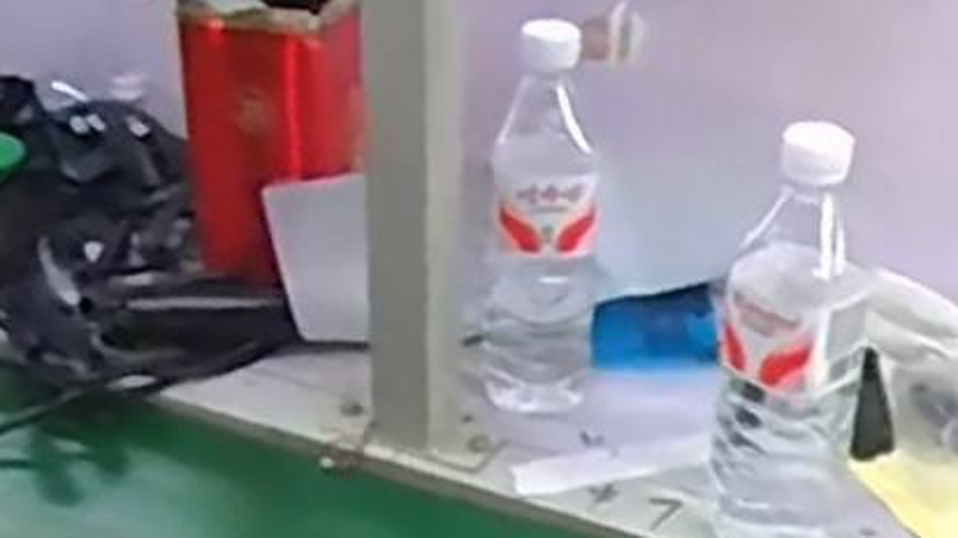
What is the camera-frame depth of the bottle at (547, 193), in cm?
91.0
